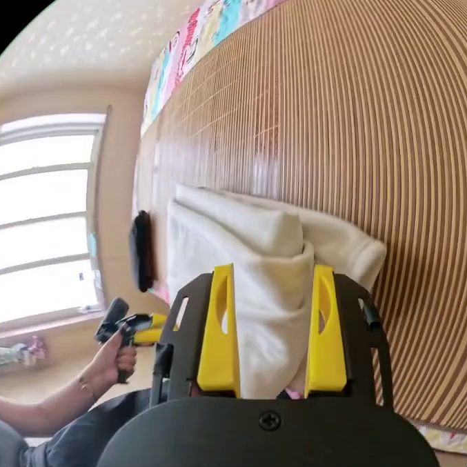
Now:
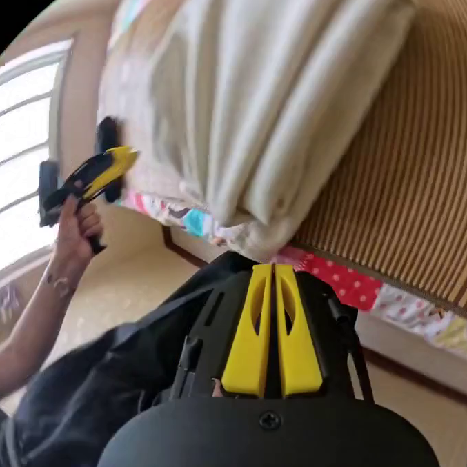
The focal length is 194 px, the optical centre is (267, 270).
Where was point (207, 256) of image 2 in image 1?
hidden
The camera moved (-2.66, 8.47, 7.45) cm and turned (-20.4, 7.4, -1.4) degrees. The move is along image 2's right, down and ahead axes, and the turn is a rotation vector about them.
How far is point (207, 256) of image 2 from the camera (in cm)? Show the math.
In image 1: hidden, so can't triangulate
Depth by eye ~ 138.6 cm
